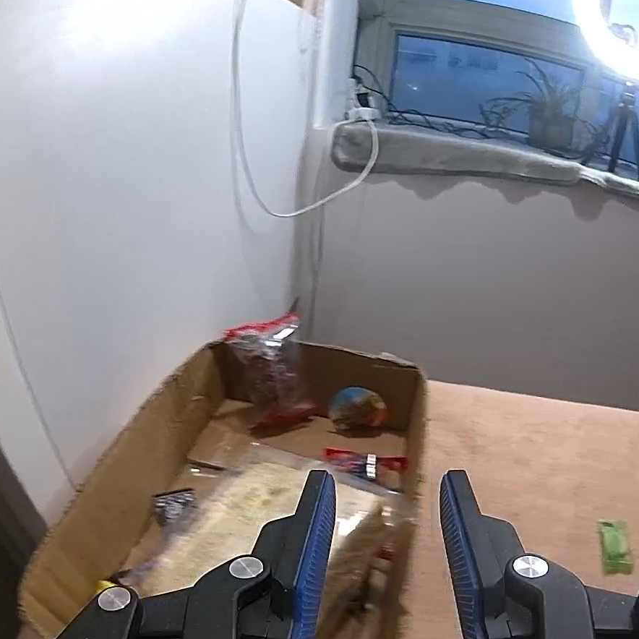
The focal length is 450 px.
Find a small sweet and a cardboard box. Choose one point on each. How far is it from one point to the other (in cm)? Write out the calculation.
Small sweet: at (358, 408), depth ≈ 32.5 cm
Cardboard box: at (201, 412), depth ≈ 31.5 cm
Difference across the image ≈ 11.9 cm
Depth difference = 32.5 − 31.5 = 1.0 cm
Distance = √(difference across the image² + depth difference²) = √(11.9² + 1.0²) = 11.9 cm
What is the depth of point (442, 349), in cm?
86.4
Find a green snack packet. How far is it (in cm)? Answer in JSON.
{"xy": [614, 533], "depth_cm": 27.7}
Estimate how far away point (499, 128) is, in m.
1.077
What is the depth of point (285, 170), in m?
0.606
